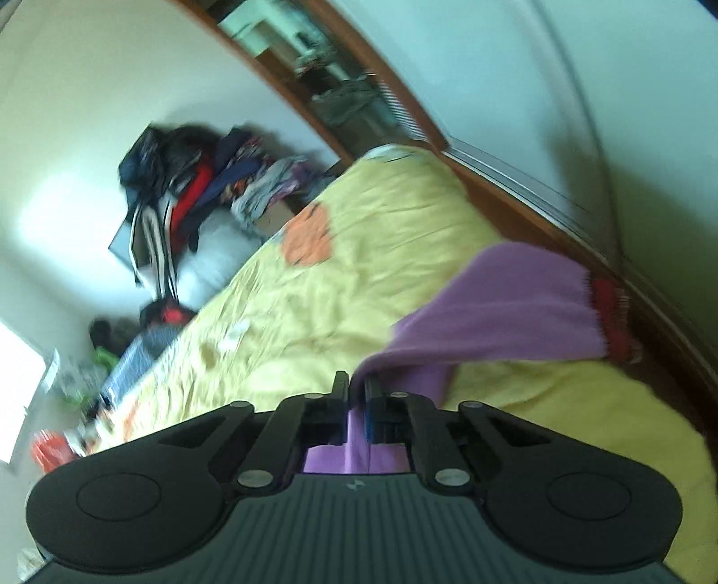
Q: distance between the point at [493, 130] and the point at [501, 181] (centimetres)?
19.3
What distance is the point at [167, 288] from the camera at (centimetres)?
190.0
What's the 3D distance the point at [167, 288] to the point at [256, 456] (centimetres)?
218.2
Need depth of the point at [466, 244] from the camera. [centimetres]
22.3
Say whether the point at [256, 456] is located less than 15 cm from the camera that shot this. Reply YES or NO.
YES
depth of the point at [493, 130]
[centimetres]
68.4
